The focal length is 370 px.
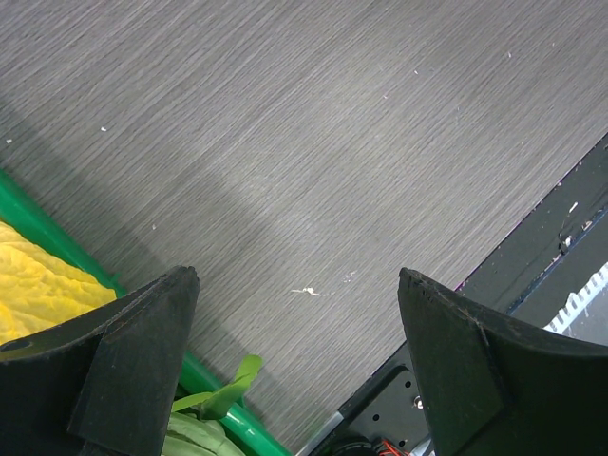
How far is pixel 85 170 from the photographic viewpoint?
24.9 cm

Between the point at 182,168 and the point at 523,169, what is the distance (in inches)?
11.87

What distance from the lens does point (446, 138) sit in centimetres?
31.9

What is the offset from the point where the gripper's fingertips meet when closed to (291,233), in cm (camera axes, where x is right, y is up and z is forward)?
(-0.7, 1.6, 14.3)

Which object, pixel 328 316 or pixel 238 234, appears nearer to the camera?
pixel 238 234

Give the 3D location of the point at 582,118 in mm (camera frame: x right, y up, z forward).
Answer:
(268, 108, 356)

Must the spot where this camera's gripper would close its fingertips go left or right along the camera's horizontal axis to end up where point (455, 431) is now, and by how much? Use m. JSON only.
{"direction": "right", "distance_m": 0.042}

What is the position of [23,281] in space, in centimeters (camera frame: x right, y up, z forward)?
(-12.7, -2.3, 16.6)

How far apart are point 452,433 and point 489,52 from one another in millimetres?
328

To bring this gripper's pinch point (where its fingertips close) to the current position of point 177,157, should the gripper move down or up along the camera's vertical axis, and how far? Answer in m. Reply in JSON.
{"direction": "up", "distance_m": 0.070}

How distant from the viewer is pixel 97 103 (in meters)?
0.246

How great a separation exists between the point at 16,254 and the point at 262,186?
15.7 cm

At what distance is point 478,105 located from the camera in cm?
32.3

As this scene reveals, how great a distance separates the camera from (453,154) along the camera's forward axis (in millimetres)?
323

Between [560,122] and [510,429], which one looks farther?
[560,122]

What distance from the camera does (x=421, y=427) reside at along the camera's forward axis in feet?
1.118

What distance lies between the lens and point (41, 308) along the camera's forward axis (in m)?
0.161

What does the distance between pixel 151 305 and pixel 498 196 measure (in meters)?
0.328

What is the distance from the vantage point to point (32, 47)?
0.764 ft

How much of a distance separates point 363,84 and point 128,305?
254mm

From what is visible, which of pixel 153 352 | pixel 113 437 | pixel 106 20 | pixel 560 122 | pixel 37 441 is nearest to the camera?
pixel 37 441

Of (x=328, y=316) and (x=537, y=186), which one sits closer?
(x=328, y=316)

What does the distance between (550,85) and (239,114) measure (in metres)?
0.288

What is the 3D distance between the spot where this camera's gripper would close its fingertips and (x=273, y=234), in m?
0.142

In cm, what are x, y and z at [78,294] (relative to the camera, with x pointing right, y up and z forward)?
(-10.5, -3.0, 17.2)

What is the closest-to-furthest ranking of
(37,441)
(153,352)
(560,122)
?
(37,441)
(153,352)
(560,122)

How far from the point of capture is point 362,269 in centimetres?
31.3
